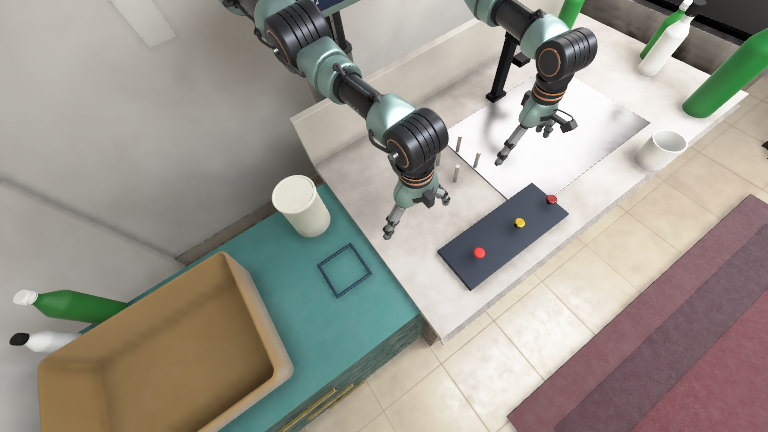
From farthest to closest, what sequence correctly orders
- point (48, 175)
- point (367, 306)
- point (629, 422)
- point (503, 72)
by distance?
point (629, 422) > point (48, 175) > point (503, 72) > point (367, 306)

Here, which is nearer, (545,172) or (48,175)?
(545,172)

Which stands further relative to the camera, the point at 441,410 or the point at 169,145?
the point at 441,410

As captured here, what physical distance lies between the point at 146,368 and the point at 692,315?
2.207 m

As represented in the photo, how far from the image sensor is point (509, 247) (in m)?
0.763

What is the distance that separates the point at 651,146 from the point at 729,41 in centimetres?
59.0

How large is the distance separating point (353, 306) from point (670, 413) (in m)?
1.530

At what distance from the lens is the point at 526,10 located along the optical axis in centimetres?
53.6

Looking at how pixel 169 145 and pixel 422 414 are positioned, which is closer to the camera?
pixel 169 145

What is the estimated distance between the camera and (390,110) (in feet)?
1.359

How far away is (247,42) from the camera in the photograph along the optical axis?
3.824ft

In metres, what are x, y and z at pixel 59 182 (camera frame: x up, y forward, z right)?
(0.130, 1.138, -1.261)

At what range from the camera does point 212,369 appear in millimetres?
717

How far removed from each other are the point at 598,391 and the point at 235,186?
2067 mm

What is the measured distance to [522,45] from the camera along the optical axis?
54.4 centimetres

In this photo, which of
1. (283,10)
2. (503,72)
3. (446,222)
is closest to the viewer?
(283,10)

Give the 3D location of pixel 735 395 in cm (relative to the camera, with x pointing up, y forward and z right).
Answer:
(-77.6, 126.5, 151.9)

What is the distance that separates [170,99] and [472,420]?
1.878 m

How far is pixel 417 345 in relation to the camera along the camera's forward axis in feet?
4.929

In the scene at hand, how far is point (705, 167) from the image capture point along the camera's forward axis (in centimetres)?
180.6

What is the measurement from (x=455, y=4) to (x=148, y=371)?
2.047 metres

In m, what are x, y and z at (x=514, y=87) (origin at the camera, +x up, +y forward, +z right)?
(0.459, 1.046, 0.466)

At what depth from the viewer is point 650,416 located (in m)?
1.260
